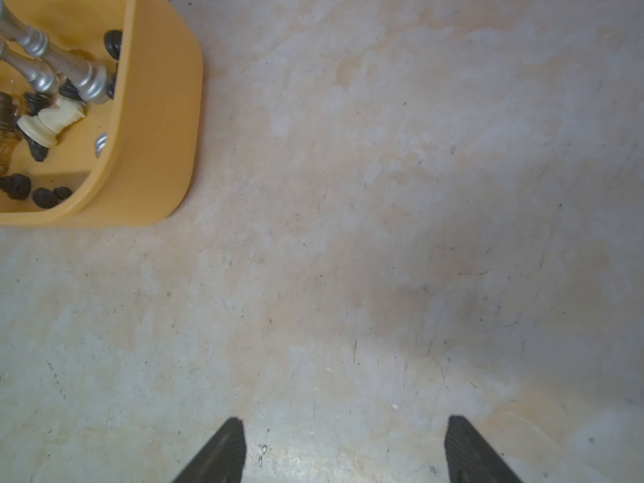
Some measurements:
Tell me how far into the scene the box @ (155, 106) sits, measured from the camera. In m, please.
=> 0.181 m.
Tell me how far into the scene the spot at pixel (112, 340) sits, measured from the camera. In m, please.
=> 0.228 m.
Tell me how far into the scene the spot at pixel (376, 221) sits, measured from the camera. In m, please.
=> 0.170 m.
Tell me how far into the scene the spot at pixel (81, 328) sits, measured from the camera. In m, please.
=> 0.240 m.
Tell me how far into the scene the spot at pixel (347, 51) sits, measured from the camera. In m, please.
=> 0.190 m.
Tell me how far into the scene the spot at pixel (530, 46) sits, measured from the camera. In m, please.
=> 0.152 m.
